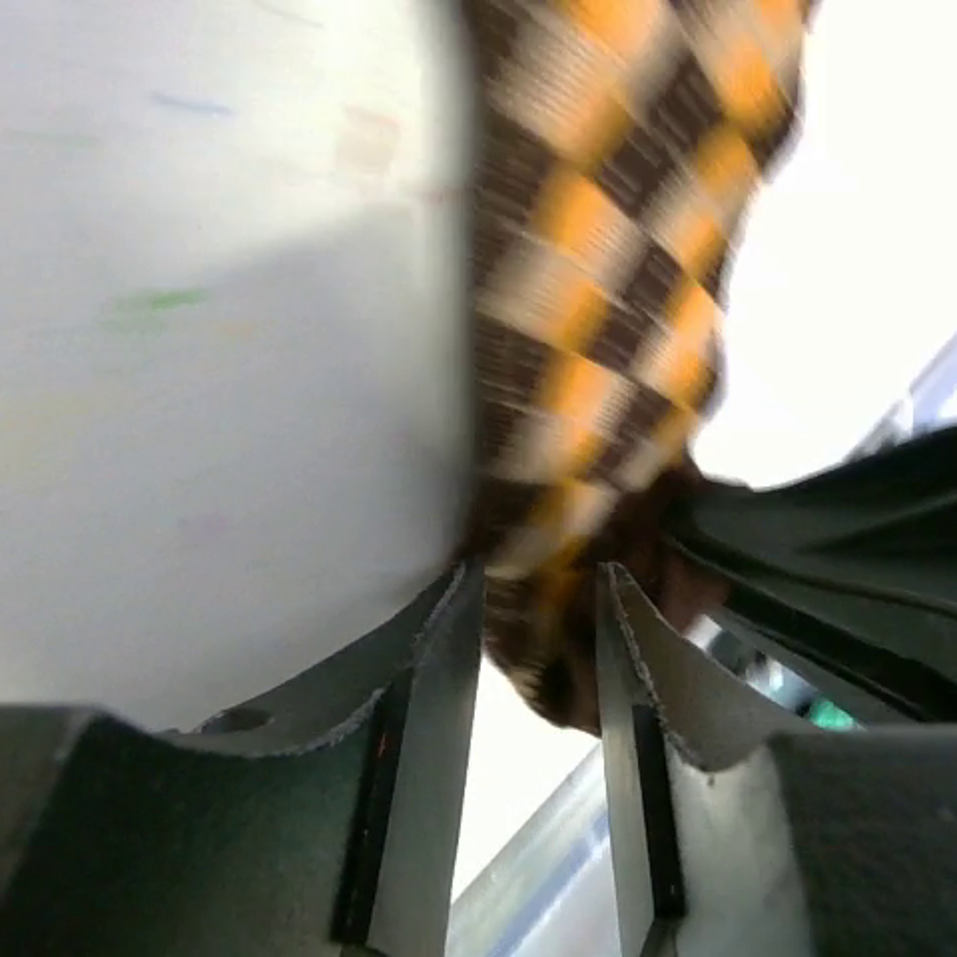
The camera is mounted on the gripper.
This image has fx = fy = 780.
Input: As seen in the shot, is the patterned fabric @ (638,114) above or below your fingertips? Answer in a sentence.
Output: The patterned fabric @ (638,114) appears above the fingertips in the shot.
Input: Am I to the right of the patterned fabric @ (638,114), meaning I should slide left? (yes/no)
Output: no
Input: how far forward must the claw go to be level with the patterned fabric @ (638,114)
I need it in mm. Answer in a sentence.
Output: Measured along the approach axis, the fingertips are short of the patterned fabric @ (638,114) by 37 mm.
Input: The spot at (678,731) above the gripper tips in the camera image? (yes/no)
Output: No.
